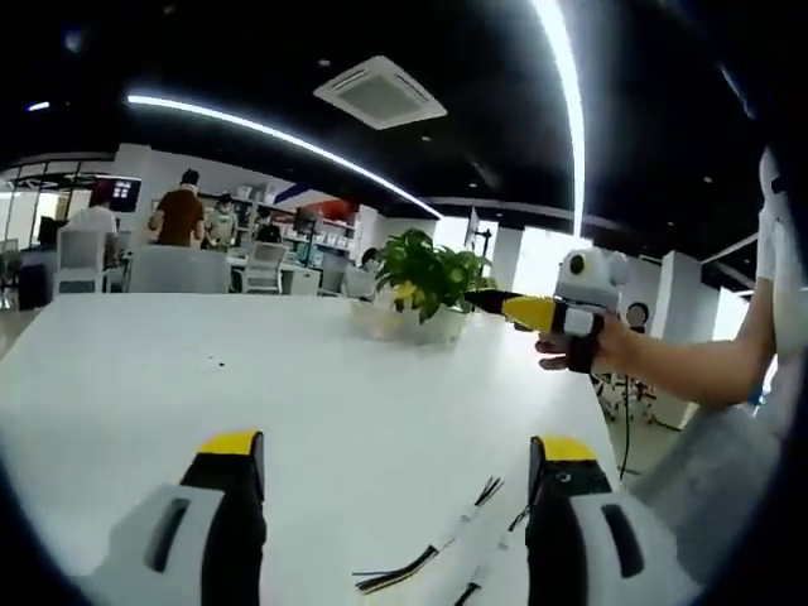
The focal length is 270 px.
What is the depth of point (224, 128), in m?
2.859
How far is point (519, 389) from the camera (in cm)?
53.5
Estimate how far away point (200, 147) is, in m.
3.214
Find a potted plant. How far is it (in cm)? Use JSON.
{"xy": [427, 277], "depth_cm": 72.1}
